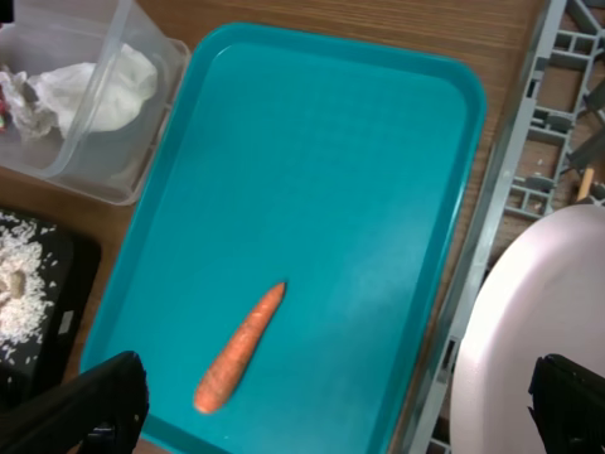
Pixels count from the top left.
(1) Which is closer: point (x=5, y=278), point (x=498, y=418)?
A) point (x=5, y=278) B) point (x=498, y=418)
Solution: B)
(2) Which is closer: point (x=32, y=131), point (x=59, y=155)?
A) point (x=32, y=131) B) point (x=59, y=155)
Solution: B)
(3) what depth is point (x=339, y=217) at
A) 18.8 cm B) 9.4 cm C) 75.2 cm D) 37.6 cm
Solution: D)
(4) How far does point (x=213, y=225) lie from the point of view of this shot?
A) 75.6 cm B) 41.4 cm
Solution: B)
